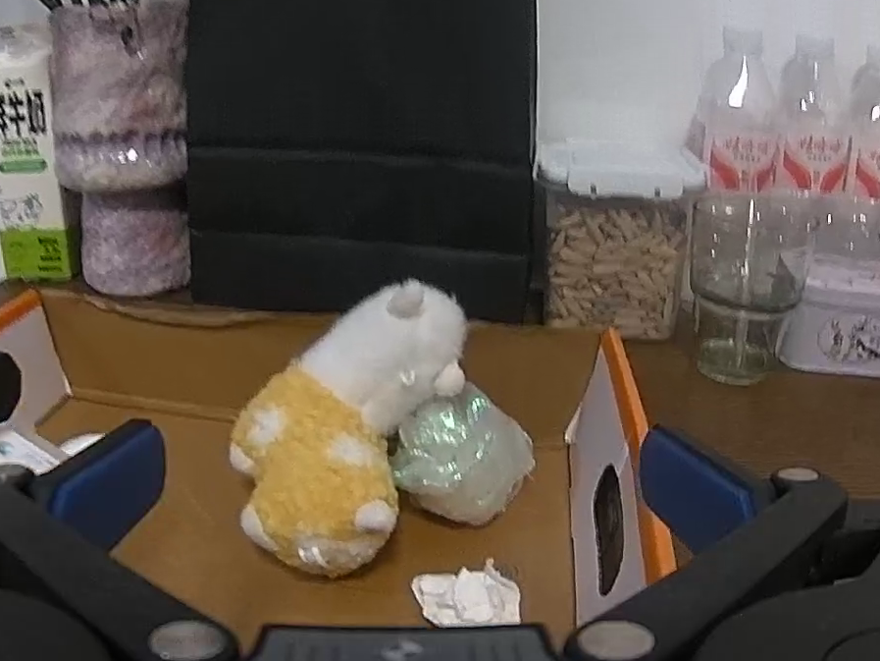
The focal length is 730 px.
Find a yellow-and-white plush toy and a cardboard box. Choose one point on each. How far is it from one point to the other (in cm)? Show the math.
Yellow-and-white plush toy: at (313, 434), depth: about 28.6 cm
Cardboard box: at (580, 540), depth: about 29.0 cm
Difference across the image: about 12.2 cm
Depth difference = 29.0 - 28.6 = 0.4 cm
Straight-line distance = sqrt(difference across the image^2 + depth difference^2) = sqrt(12.2^2 + 0.4^2) = 12.2 cm
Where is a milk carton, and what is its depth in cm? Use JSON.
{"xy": [35, 212], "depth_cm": 59.6}
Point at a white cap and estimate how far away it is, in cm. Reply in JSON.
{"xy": [738, 39], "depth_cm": 48.4}
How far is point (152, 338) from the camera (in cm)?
39.3
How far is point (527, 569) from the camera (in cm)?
28.6
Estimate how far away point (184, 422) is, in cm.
39.5
